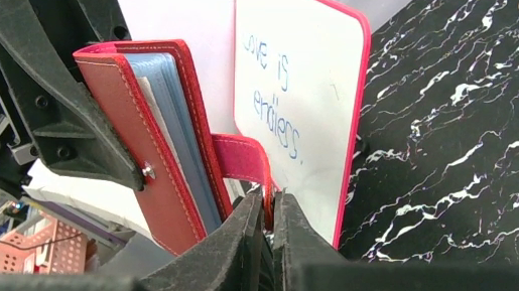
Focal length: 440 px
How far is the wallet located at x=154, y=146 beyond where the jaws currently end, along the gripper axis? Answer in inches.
Approximately 1.0 inches.
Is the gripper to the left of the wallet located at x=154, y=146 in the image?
Nope.
